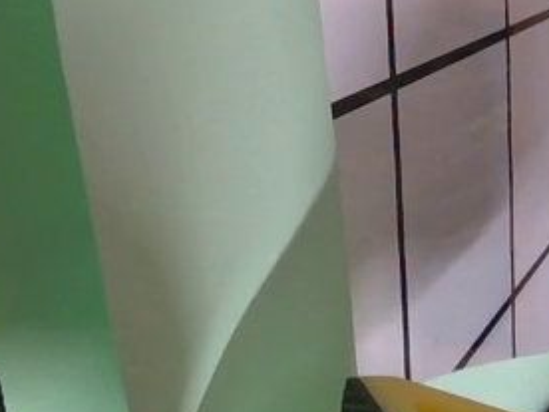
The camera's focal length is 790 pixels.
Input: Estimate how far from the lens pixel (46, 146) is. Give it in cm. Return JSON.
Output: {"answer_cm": 9.5}
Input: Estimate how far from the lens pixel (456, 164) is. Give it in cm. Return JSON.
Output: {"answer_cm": 25.3}
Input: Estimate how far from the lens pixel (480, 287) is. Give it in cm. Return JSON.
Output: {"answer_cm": 28.2}
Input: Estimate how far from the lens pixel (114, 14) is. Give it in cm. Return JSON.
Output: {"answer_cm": 10.5}
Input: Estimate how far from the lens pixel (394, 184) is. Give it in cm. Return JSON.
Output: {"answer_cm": 21.4}
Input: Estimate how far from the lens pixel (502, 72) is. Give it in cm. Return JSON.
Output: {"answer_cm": 28.6}
